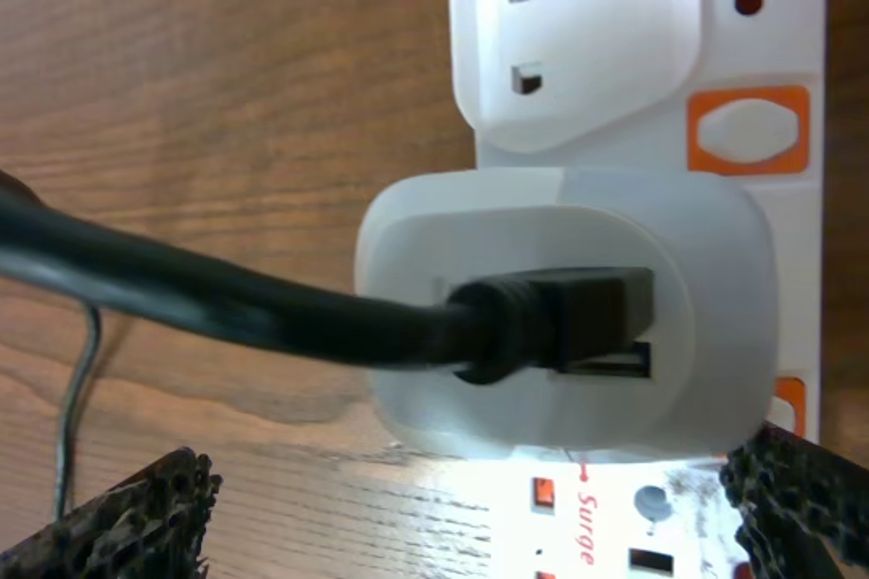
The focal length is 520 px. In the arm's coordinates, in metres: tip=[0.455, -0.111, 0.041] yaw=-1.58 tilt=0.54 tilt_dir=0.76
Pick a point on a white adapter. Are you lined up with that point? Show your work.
White adapter: at (464, 225)
Going straight down, the gripper lands at: (519, 406)
Offset right in the image ≈ 0.007 m (as if seen from straight overhead; perspective puts the point's pixel left of the landing spot)
Offset up in the image ≈ 0.045 m
Image right, in the arm's axes = (cos(yaw), sin(yaw)) = (cos(-1.58), sin(-1.58)) = (-0.009, -1.000)
Image up, in the arm's axes = (-sin(yaw), cos(yaw)) = (1.000, -0.009)
Move = offset right × image right + offset up × image up = 0.007 × (-0.009, -1.000) + 0.045 × (1.000, -0.009) = (0.045, -0.007) m
New position = tip + move = (0.455, -0.111) + (0.045, -0.007) = (0.500, -0.118) m
Distance to move = √(0.045² + (-0.007)²) = 0.046 m
Lined up (within 0.02 m)? 0.046 ≥ 0.02, so no
